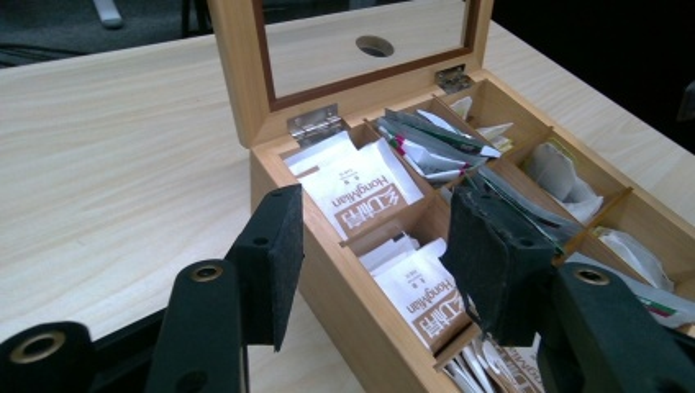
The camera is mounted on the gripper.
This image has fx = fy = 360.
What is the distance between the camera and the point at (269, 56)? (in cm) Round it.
21 cm
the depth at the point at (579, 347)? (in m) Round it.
0.06 m
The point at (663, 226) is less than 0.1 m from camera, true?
no
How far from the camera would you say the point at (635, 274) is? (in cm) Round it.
21 cm
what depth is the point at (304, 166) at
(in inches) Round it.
9 in
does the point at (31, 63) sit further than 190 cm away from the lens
no
